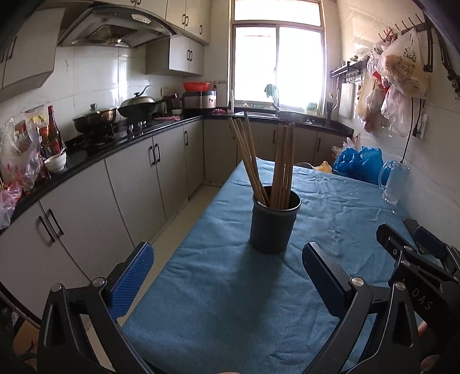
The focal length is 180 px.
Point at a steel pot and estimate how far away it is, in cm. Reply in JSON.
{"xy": [93, 118], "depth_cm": 68.8}
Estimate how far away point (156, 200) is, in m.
1.17
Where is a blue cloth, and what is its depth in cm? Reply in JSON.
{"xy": [224, 305], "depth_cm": 21.3}
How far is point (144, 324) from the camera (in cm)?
17.0
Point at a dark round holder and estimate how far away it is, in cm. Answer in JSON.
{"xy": [272, 225], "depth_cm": 26.5}
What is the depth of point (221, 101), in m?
1.97
